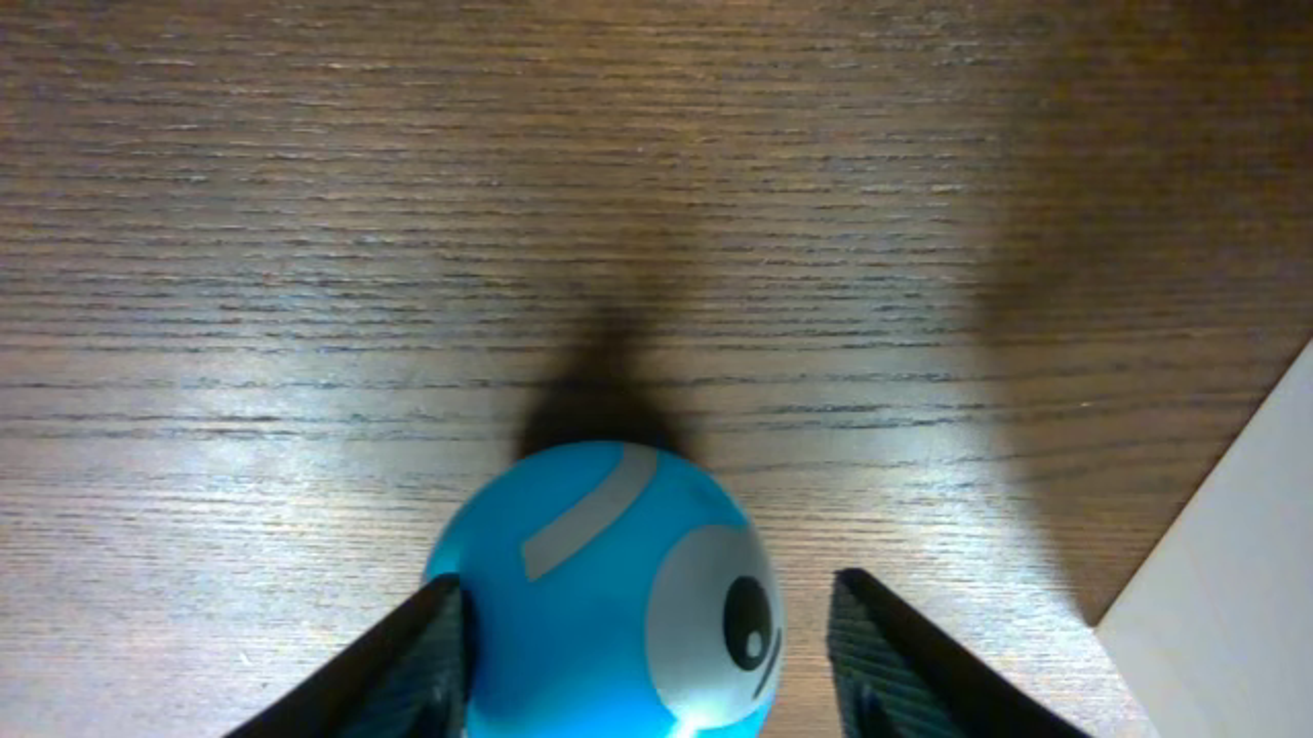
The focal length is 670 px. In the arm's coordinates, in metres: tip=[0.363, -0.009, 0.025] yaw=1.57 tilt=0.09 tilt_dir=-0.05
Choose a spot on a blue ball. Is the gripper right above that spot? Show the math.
Blue ball: at (604, 552)
Where the gripper would land: (652, 606)
Offset right in the image ~ -0.006 m
Offset up in the image ~ 0.009 m
Image right, in the arm's axes = (cos(yaw), sin(yaw)) = (cos(1.57), sin(1.57)) = (0.001, 1.000)
Image up, in the arm's axes = (-sin(yaw), cos(yaw)) = (-1.000, 0.001)
Move = offset right * image right + offset up * image up = -0.006 * (0.001, 1.000) + 0.009 * (-1.000, 0.001) = (-0.009, -0.006) m
Target = tip + move = (0.363, -0.009) + (-0.009, -0.006) = (0.354, -0.015) m
Distance to move = sqrt((-0.009)**2 + (-0.006)**2) = 0.011 m
Lined up (within 0.02 m)? 0.011 < 0.02, so yes
